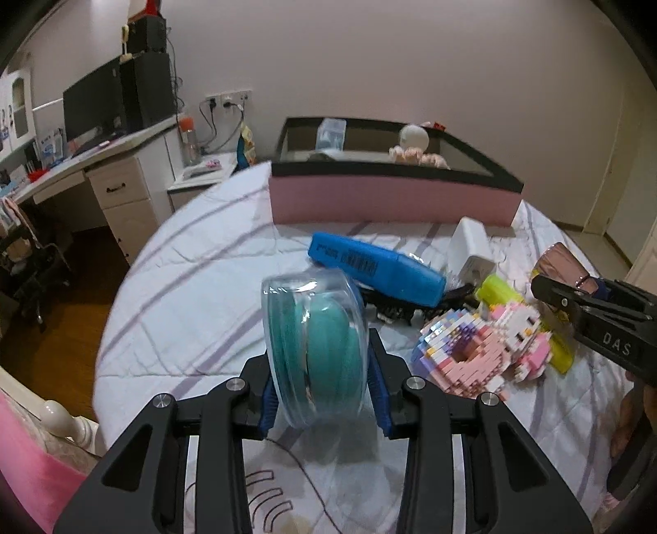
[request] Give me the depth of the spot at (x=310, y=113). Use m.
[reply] Maybe 1.112 meters.
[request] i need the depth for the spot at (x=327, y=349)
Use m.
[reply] Roughly 0.082 meters.
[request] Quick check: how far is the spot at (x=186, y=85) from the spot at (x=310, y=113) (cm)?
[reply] My estimate is 69.2 centimeters.
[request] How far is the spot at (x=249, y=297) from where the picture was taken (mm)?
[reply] Close to 160 millimeters.
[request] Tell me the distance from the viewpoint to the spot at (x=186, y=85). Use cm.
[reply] About 89.8 centimeters.
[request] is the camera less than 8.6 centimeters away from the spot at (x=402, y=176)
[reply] no
